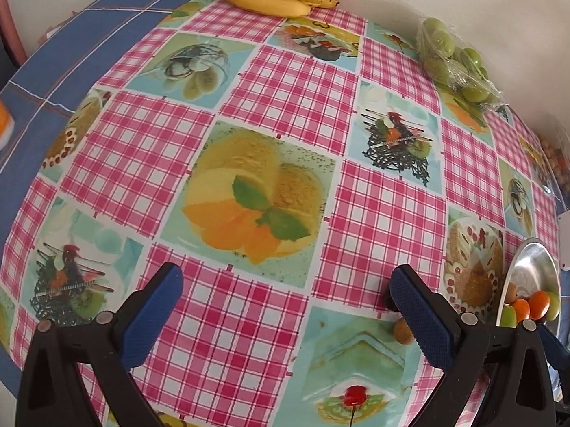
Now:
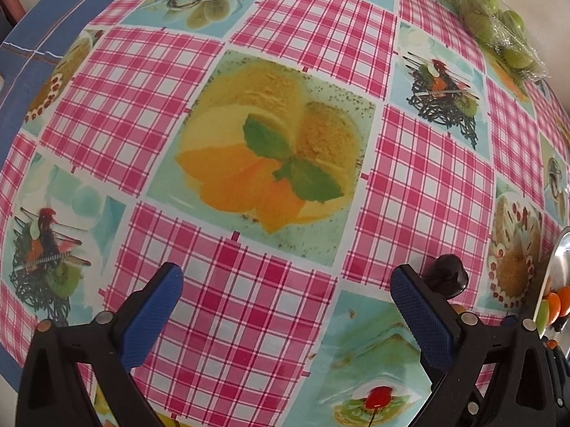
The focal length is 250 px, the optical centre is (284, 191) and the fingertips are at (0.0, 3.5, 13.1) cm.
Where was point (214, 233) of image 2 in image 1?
[213, 265]
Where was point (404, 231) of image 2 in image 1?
[361, 259]
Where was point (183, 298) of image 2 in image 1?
[191, 314]
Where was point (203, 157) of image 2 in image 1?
[203, 209]
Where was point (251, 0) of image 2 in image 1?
[235, 71]
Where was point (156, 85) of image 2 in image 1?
[162, 149]
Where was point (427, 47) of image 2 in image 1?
[384, 101]
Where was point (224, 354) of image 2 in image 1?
[224, 359]
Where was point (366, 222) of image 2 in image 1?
[329, 254]
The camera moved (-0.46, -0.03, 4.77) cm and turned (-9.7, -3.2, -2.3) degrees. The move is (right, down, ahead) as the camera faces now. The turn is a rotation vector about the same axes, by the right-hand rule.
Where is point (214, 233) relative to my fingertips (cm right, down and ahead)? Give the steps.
In image 1: (213, 265)
Lens distortion: too large to triangulate
Depth by eye ≈ 12.8 cm
Right of the camera = (x − centre x) × depth / focal length = (214 − 284) × 12.8 / 250 = -3.6 cm
Down from the camera = (y − centre y) × depth / focal length = (233 − 191) × 12.8 / 250 = 2.2 cm
From the fingertips = (right, down, depth) − fingertips = (-3.6, 2.2, 12.8) − (0.0, 3.5, 13.1) = (-3.6, -1.3, -0.3) cm
Would the fingertips close on that exact spot? maybe
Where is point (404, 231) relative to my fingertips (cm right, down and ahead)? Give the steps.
In image 1: (361, 259)
Lens distortion: too large to triangulate
Depth by eye ≈ 14.1 cm
Right of the camera ≈ 7.4 cm
Down from the camera ≈ 2.5 cm
From the fingertips = (right, down, depth) − fingertips = (7.4, 2.5, 14.1) − (0.0, 3.5, 13.1) = (7.4, -1.0, 1.0) cm
Would the fingertips close on that exact spot? no
